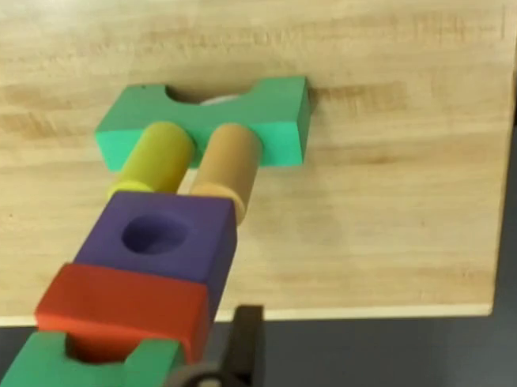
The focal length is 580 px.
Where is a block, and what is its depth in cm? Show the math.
Pixel: (115, 308)
Edge pixels: (38, 305), (207, 332)
Apparent size = √((207 - 38)² + (332 - 305)²) = 171 px
Actual size ≈ 8.2 cm
Depth = focal length · actual size / apparent size = 580 · 8.2 / 171 = 27.8 cm
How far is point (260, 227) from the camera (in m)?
0.59
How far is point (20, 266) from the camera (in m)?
0.65
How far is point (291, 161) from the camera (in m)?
0.43
